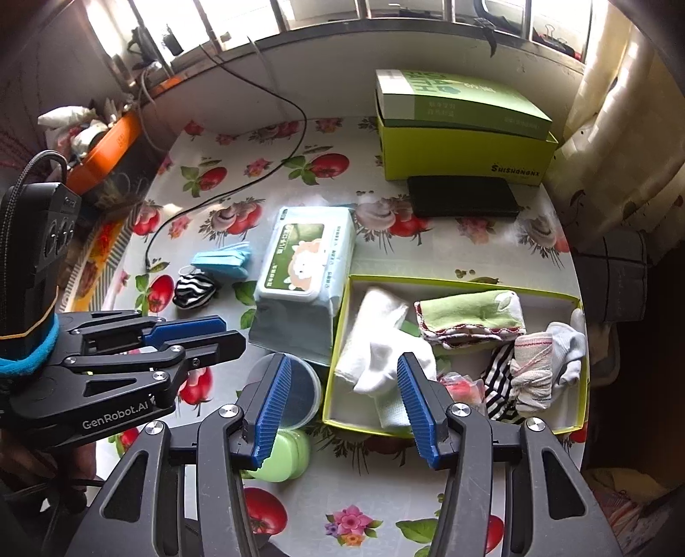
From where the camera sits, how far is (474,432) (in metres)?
0.065

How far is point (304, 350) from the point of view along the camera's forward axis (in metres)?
0.256

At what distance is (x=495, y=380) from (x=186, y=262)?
0.452 m

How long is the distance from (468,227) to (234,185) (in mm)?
398

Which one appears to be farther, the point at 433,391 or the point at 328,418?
the point at 328,418

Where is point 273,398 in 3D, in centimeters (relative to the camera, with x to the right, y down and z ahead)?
(-2.6, 4.0, 9.1)

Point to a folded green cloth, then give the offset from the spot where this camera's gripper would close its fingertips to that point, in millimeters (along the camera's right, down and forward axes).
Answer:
[466,312], offset (120, -16, 105)

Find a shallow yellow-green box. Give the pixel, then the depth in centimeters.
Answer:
(449, 285), 25.6 centimeters

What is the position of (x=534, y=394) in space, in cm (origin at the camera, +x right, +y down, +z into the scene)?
(17.0, 9.2, 17.4)

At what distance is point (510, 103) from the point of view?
230mm

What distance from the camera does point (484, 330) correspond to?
219 millimetres

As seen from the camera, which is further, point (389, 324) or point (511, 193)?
point (511, 193)

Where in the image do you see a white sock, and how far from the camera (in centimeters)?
[381,368], 21.3 centimeters

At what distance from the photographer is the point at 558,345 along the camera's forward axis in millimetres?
194

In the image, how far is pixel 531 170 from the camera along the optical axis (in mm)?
303

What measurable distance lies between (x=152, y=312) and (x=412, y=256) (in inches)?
15.88

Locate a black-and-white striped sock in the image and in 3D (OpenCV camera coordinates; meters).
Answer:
[195, 289], at (-0.199, -0.003, 0.317)

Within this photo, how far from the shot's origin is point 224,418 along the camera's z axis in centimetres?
7.2

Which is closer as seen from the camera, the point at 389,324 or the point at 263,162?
the point at 389,324

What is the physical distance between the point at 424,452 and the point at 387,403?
14.3cm

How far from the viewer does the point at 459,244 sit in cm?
30.7
